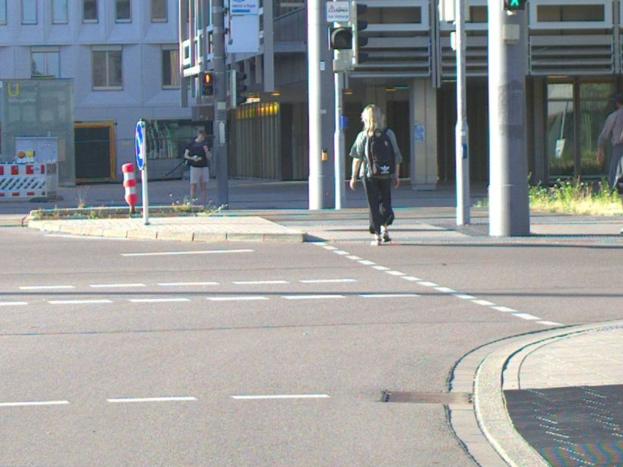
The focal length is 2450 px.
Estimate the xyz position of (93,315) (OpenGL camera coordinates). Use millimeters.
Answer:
(-1745, -648, -19585)

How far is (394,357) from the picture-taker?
1598cm

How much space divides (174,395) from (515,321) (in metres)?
5.84

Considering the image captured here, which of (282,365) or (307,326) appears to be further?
(307,326)

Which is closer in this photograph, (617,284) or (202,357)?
(202,357)

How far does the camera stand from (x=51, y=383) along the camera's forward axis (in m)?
14.4

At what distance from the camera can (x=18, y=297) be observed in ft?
69.7

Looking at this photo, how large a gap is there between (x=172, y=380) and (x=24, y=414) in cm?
173

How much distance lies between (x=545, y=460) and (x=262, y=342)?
596 centimetres

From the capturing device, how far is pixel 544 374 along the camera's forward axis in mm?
14909

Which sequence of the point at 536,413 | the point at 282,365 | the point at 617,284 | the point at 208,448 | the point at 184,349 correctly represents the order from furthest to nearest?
the point at 617,284 → the point at 184,349 → the point at 282,365 → the point at 536,413 → the point at 208,448

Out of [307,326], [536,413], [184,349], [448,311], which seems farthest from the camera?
[448,311]

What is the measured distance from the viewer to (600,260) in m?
25.8

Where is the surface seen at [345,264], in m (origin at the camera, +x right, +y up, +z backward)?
(0.36, -0.32, -25.26)

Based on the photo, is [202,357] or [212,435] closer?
[212,435]

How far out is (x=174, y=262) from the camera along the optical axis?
25601mm

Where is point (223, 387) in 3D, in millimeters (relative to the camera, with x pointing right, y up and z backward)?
(-507, -881, -14080)

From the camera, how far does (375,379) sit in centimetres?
1461

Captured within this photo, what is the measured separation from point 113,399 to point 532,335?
4920 millimetres

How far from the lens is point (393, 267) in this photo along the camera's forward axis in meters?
24.9

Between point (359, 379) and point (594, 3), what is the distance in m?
53.9

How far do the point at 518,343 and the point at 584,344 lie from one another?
1.53 ft

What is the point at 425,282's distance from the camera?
23043 millimetres
